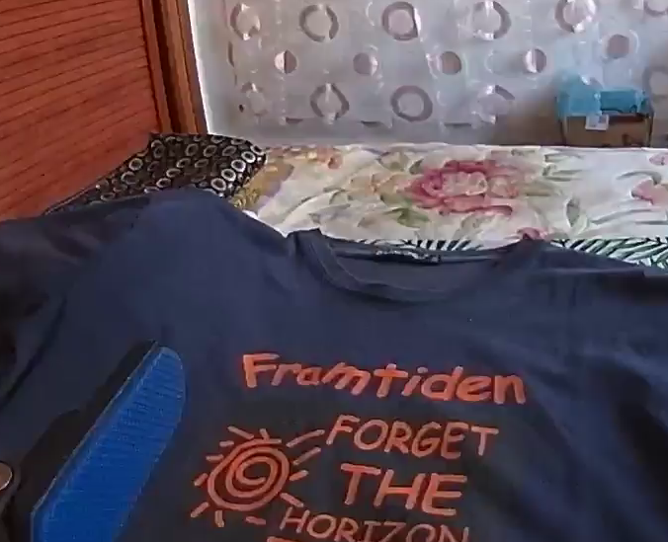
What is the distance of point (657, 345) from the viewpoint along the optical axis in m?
0.34

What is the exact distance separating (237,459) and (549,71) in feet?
6.42

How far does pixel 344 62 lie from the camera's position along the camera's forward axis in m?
2.17

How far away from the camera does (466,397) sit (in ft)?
1.16

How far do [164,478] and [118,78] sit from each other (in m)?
1.14

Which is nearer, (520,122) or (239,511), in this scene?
(239,511)

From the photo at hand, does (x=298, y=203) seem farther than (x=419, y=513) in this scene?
Yes

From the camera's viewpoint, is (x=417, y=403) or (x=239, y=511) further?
(x=417, y=403)

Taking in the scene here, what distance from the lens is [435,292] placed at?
0.46 metres

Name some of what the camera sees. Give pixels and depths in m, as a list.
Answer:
- soft navy T-shirt (543,489): 0.279 m
- bed (642,193): 1.160 m

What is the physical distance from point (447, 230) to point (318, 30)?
130.6 cm

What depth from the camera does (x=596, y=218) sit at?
43.50 inches

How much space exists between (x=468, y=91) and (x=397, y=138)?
0.33m

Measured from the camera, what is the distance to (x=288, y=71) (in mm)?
2263

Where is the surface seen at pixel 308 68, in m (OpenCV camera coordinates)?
(-0.107, -0.754, 2.230)

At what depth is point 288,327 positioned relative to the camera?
1.486 feet

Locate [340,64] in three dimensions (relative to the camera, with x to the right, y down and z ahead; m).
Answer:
(0.012, -0.756, 2.182)

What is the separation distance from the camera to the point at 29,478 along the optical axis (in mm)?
79
